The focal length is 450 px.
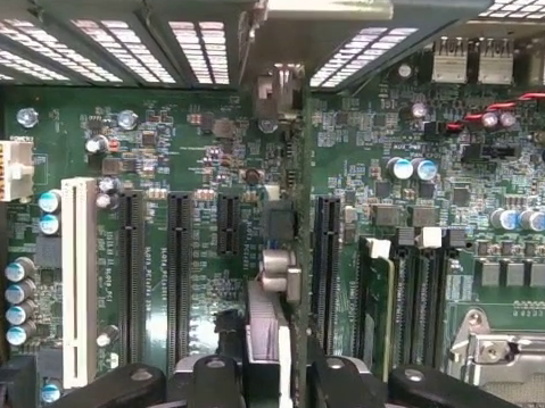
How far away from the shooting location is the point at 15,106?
6.95 inches

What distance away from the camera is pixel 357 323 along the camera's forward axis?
7.72 inches

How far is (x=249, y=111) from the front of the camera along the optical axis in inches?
7.30

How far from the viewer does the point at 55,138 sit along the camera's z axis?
179mm

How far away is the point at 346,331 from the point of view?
7.79 inches

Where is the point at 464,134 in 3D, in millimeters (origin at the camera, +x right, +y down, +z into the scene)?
(80, -29, 192)

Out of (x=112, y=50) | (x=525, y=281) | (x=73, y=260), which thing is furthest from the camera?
(x=525, y=281)

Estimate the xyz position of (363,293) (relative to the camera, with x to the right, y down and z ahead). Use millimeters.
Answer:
(38, 37, 192)

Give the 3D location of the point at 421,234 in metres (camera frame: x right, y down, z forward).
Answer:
(0.058, 0.012, 0.181)

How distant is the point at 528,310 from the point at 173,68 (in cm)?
18.0

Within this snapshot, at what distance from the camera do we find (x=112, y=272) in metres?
0.186

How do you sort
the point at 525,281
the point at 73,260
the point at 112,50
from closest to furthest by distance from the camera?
the point at 112,50
the point at 73,260
the point at 525,281

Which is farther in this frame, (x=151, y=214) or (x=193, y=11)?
(x=151, y=214)

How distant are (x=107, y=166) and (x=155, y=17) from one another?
10.7 centimetres

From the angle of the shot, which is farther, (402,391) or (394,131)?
(394,131)

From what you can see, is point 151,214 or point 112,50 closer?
point 112,50

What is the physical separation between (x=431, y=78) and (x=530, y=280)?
9.5cm

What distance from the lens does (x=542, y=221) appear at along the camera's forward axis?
192 millimetres

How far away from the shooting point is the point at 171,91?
18.2 cm

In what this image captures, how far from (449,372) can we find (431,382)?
0.114m

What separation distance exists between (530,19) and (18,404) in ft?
0.782

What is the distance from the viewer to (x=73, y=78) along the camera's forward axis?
0.160m

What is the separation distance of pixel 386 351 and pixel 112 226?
11.8 centimetres
